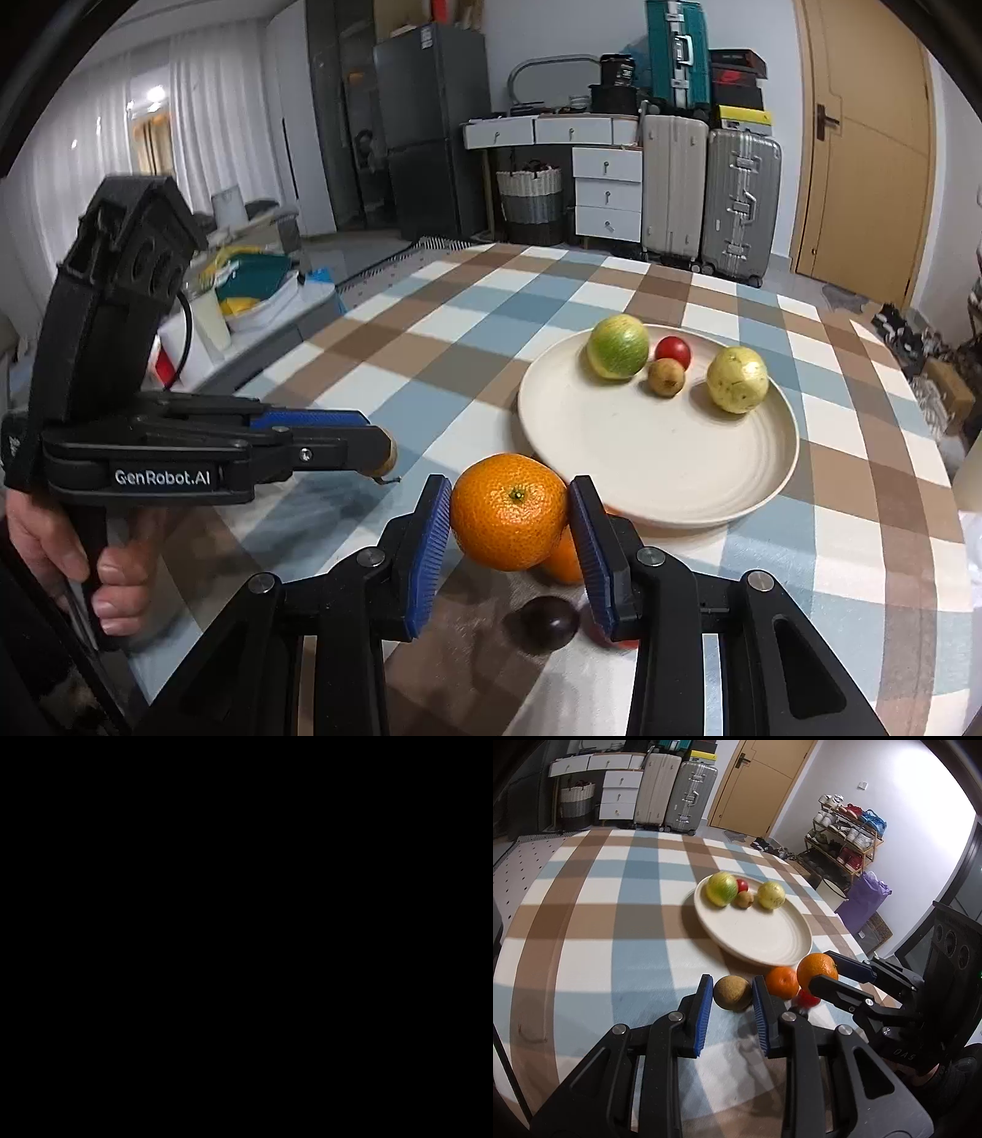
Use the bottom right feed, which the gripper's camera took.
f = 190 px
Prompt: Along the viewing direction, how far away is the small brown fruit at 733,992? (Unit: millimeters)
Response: I'd estimate 116 mm.

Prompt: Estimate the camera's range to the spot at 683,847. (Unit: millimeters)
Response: It's about 407 mm away.

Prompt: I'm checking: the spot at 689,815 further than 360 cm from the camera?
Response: No.

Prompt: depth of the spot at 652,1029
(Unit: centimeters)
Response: 6.7 cm from the camera.

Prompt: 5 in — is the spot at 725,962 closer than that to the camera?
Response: No.

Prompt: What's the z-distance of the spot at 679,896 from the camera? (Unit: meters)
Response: It's 0.278 m away.

